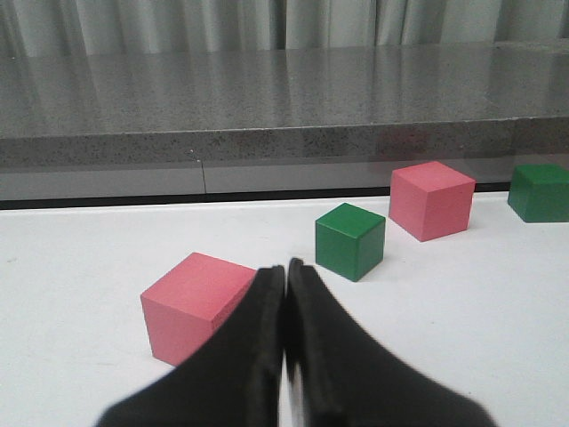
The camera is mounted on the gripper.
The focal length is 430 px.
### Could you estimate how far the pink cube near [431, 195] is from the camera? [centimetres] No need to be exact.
Along the camera's viewing axis, the pink cube near [431, 195] is 44 centimetres out.

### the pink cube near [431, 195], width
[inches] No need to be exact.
The real width of the pink cube near [431, 195] is roughly 3 inches.

